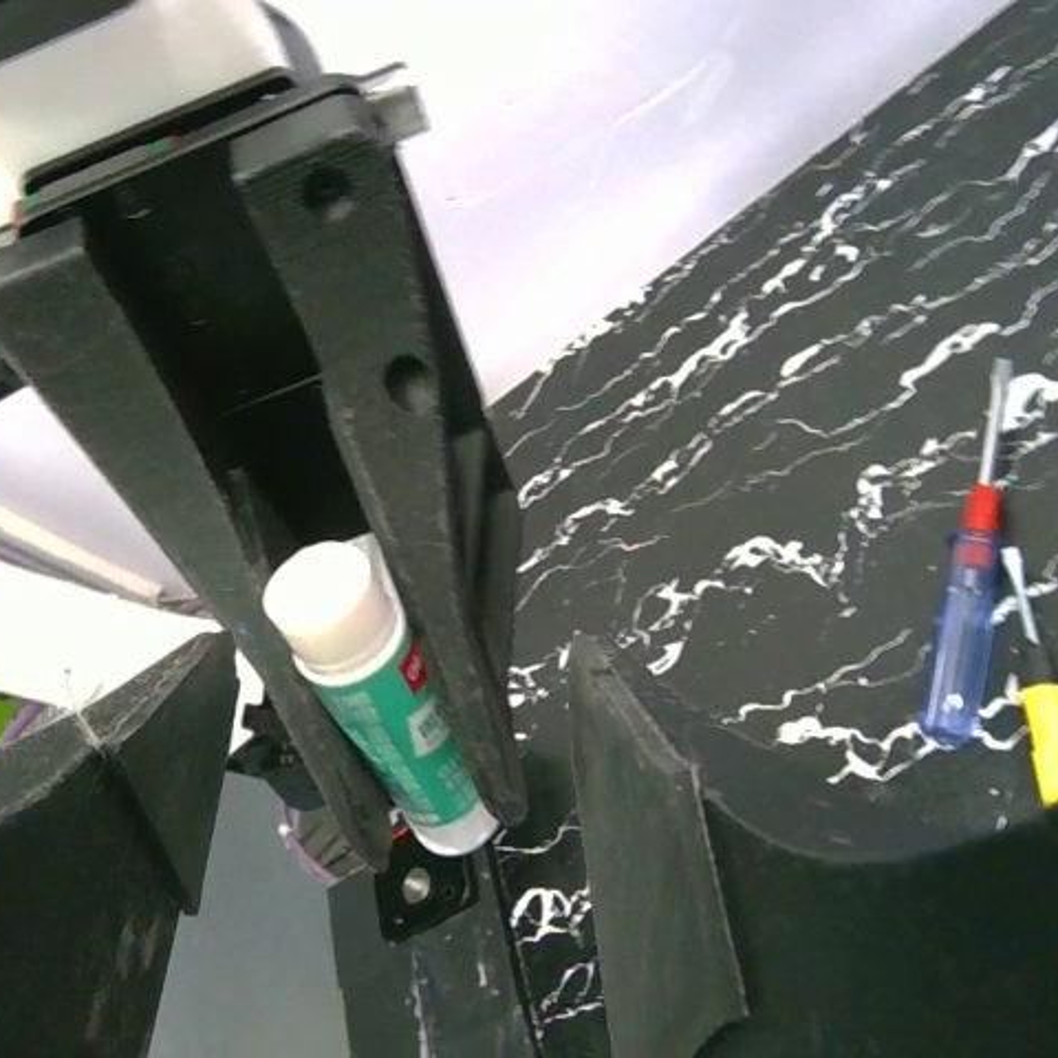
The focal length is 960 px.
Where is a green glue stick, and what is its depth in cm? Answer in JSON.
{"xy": [331, 605], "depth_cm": 14.8}
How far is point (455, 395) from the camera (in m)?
0.185
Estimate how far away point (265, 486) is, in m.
0.196
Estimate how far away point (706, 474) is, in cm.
57.0
